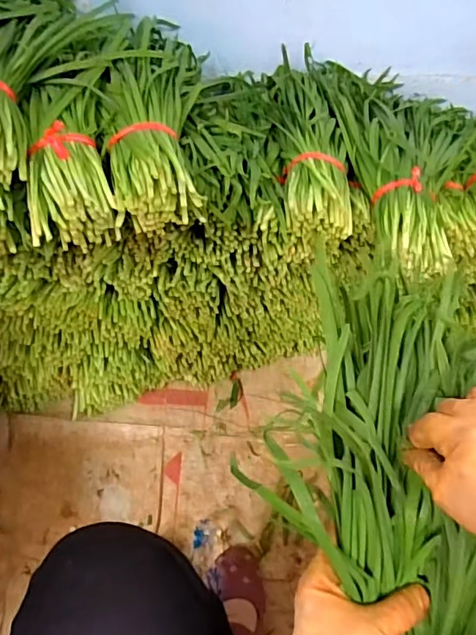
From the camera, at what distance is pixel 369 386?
39.7 cm

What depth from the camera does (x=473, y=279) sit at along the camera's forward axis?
0.861m

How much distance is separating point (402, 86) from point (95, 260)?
67.6cm

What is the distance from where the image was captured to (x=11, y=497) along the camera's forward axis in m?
0.806

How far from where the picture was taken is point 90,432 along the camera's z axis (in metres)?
0.854

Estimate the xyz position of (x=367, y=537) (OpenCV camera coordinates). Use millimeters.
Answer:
(100, 169, 380)

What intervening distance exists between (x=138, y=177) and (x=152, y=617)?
0.440 meters

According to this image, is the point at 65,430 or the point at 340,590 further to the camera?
the point at 65,430

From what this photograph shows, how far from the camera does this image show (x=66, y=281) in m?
0.716

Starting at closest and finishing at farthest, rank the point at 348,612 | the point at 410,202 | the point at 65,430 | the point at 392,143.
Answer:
1. the point at 348,612
2. the point at 410,202
3. the point at 392,143
4. the point at 65,430

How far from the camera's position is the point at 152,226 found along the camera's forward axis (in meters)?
0.607

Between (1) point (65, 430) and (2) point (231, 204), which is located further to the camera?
(1) point (65, 430)

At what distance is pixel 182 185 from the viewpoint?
57.8 cm

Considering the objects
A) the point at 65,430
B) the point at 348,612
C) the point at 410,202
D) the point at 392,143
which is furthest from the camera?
the point at 65,430

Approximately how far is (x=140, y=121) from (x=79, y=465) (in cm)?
55.5

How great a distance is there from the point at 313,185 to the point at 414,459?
0.412m

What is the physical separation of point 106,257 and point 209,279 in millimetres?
157

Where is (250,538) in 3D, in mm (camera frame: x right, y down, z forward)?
(19, 341, 764)

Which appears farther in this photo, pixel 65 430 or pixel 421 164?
pixel 65 430

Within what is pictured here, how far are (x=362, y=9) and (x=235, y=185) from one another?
0.456m

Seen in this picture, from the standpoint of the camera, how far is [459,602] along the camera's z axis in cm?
36.9

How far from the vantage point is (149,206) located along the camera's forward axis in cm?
57.5

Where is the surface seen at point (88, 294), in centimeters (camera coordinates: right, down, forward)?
(-22.4, -3.5, 73.9)
